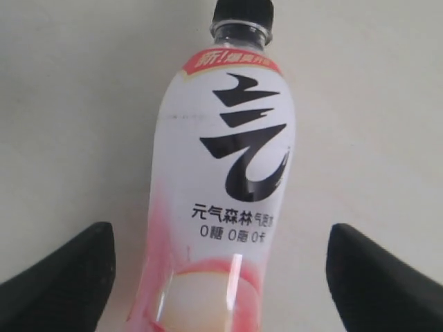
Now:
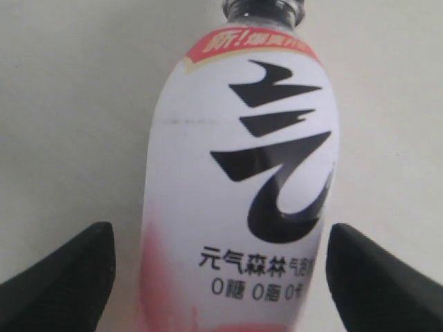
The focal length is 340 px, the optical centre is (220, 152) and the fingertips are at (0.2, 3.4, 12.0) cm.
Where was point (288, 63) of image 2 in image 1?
[255, 75]
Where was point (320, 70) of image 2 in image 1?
[279, 79]
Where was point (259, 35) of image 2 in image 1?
[235, 55]
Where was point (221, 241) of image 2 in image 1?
[206, 200]
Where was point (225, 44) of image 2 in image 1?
[211, 61]
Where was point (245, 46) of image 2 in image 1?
[225, 63]
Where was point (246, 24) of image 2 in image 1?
[226, 46]
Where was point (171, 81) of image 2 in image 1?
[171, 87]
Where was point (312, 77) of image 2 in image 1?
[273, 85]
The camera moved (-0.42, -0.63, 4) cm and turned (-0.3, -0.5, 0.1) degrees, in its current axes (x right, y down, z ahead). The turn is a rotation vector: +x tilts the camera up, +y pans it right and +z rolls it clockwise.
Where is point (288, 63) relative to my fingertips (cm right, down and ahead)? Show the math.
Match in image 1: (255, 75)
Lens distortion: small
With the camera's turn undone = (255, 75) rotated by (0.3, 0.5, -0.1) degrees = (258, 73)
Parallax in x = 258 − 288 = -30 px
Pixels from centre = 258 − 220 = 38 px
Depth = (focal length × move right − pixels from centre × move ahead) / parallax = (340 × (-0.42) − 38 × 4) / (-30) = (-142.8 − 152) / (-30) = -294.8 / (-30) = 9.8 cm
Right of the camera = (x − centre x) × depth / focal length = (288 − 220) × 9.8 / 340 = 2.0 cm
Down from the camera = (y − centre y) × depth / focal length = (63 − 152) × 9.8 / 340 = -2.6 cm
Offset = (right, down, depth) − fingertips = (2.0, -2.6, 9.8) − (0.2, 3.4, 12.0) = (1.8, -6.0, -2.2) cm
Between the fingers? no
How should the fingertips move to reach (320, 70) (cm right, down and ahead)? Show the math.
Match in image 1: (279, 79)
Lens distortion: small
With the camera's turn undone = (279, 79) rotated by (0.3, 0.5, -0.1) degrees = (282, 77)
Parallax in x = 282 − 320 = -38 px
Pixels from centre = 282 − 220 = 62 px
Depth = (focal length × move right − pixels from centre × move ahead) / parallax = (340 × (-0.42) − 62 × 4) / (-38) = (-142.8 − 248) / (-38) = -390.8 / (-38) = 10.3 cm
Right of the camera = (x − centre x) × depth / focal length = (320 − 220) × 10.3 / 340 = 3.0 cm
Down from the camera = (y − centre y) × depth / focal length = (70 − 152) × 10.3 / 340 = -2.5 cm
Offset = (right, down, depth) − fingertips = (3.0, -2.5, 10.3) − (0.2, 3.4, 12.0) = (2.8, -5.9, -1.7) cm
Between the fingers? no
